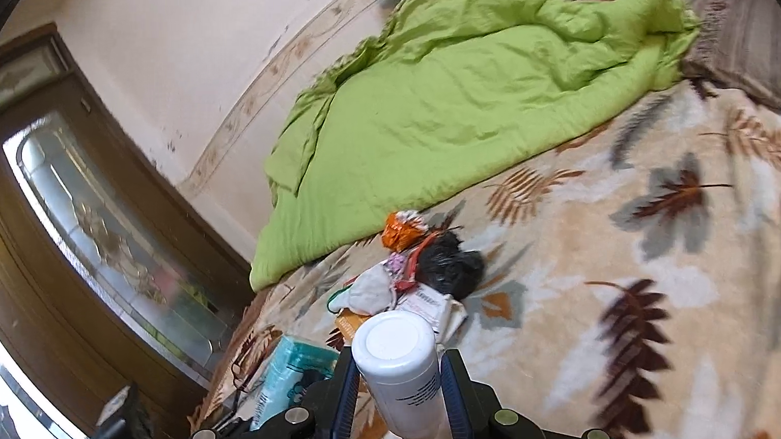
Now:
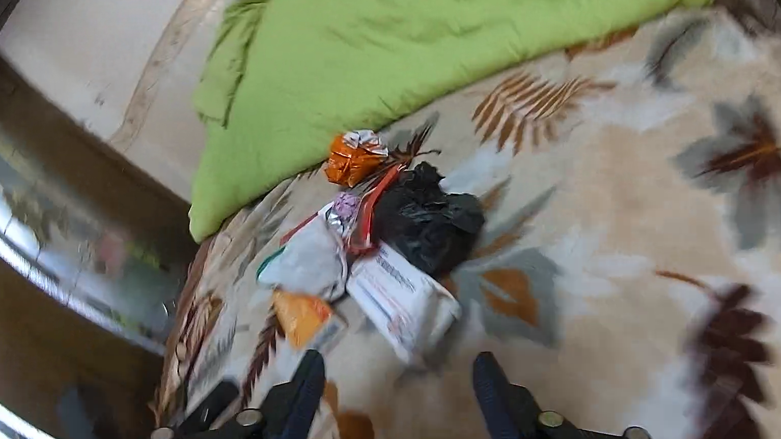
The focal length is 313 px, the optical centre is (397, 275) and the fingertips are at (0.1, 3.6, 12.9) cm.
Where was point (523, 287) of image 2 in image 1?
[505, 301]
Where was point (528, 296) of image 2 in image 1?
[507, 305]
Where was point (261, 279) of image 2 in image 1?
[331, 305]
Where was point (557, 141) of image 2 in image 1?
[536, 216]
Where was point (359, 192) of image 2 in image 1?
[406, 253]
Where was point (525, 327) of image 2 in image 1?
[504, 321]
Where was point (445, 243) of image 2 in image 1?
[458, 273]
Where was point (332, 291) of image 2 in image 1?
[384, 312]
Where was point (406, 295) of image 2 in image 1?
[434, 310]
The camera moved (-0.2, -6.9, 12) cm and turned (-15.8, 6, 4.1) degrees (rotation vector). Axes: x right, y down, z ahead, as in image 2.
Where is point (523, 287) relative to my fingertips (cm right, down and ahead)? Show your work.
Match in image 1: (505, 301)
Lens distortion: small
Without the rotation = (505, 301) rotated by (15.8, -6, -4.1) degrees = (469, 208)
Shift in y = 208 − 287 = -79 px
Pixels from centre = 208 − 275 = -67 px
Depth = (focal length × move down − pixels from centre × move ahead) / shift = (313 × (-6.9) − (-67) × 12) / (-79) = (-2159.7 − (-804)) / (-79) = -1355.7 / (-79) = 17.2 cm
Right of the camera ≈ 7.3 cm
Down from the camera ≈ 0.7 cm
Offset = (right, down, depth) − fingertips = (7.3, 0.7, 17.2) − (0.1, 3.6, 12.9) = (7.2, -2.9, 4.3) cm
Between the fingers? no
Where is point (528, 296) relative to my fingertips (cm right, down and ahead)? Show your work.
Match in image 1: (507, 305)
Lens distortion: small
Without the rotation = (507, 305) rotated by (15.8, -6, -4.1) degrees = (471, 212)
Shift in y = 212 − 296 = -84 px
Pixels from centre = 212 − 275 = -63 px
Depth = (focal length × move down − pixels from centre × move ahead) / shift = (313 × (-6.9) − (-63) × 12) / (-84) = (-2159.7 − (-756)) / (-84) = -1403.7 / (-84) = 16.7 cm
Right of the camera ≈ 7.4 cm
Down from the camera ≈ 1.2 cm
Offset = (right, down, depth) − fingertips = (7.4, 1.2, 16.7) − (0.1, 3.6, 12.9) = (7.3, -2.4, 3.8) cm
Between the fingers? no
